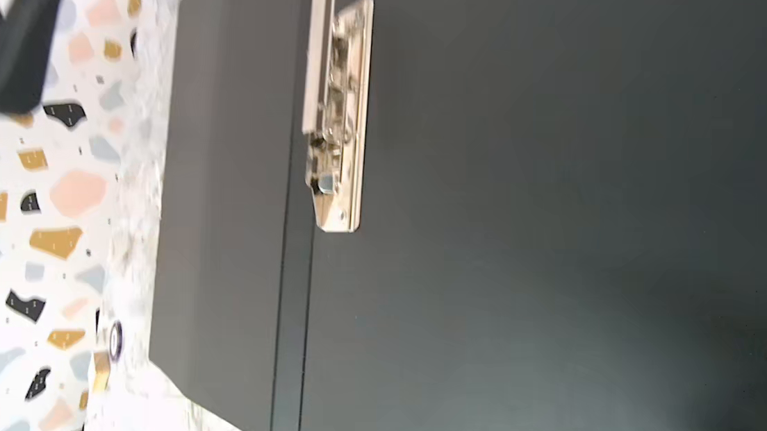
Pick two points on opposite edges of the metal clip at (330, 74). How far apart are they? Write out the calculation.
Physical size ≈ 2.8 cm
Endpoints: (307, 73), (368, 77)
Apparent size = sqrt((368 - 307)^2 + (77 - 73)^2) = 61 px
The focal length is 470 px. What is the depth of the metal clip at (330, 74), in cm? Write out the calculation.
Distance from the camera = focal length * physical size / apparent size = 470 * 2.8 / 61 = 21.6 cm
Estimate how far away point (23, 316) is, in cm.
58.7
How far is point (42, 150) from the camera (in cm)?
56.7
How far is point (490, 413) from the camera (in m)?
0.147
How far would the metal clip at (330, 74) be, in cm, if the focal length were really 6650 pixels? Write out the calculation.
Distance from the camera = focal length * physical size / apparent size = 6650 * 2.8 / 61 = 305.2 cm
